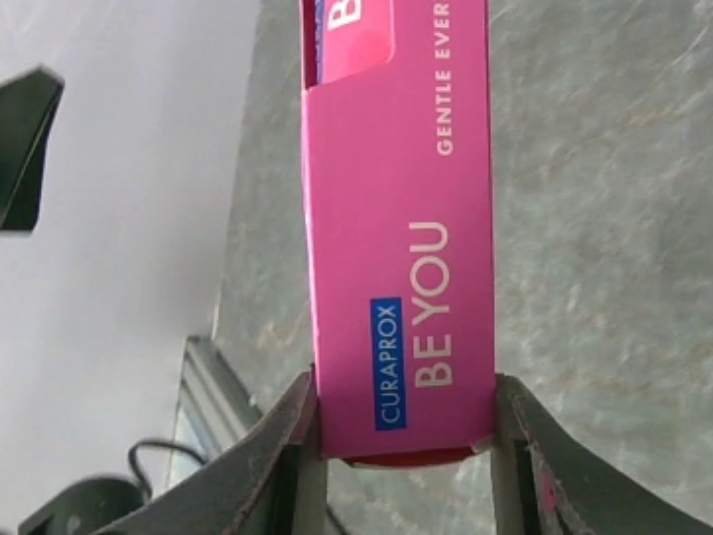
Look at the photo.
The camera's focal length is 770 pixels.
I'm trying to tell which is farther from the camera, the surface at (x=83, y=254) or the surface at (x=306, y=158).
surface at (x=83, y=254)
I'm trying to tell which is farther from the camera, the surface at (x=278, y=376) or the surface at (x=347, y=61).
surface at (x=278, y=376)
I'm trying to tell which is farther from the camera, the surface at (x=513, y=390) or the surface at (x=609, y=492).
surface at (x=513, y=390)
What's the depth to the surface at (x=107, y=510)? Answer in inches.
18.6
